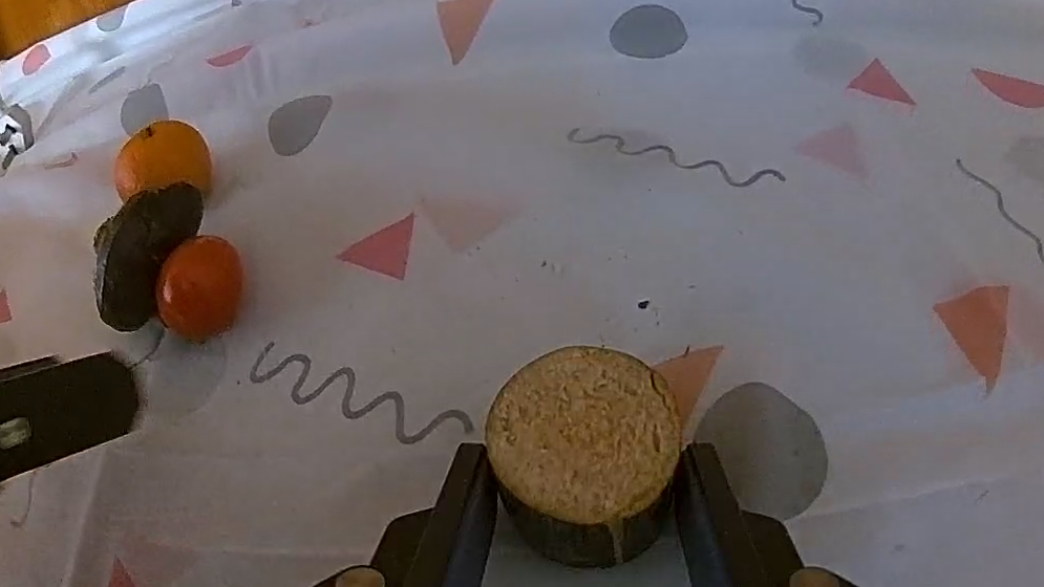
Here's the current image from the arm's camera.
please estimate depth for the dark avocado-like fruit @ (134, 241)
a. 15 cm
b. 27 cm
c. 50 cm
a.
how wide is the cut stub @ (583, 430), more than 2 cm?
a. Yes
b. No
a.
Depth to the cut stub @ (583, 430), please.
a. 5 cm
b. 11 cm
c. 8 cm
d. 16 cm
b.
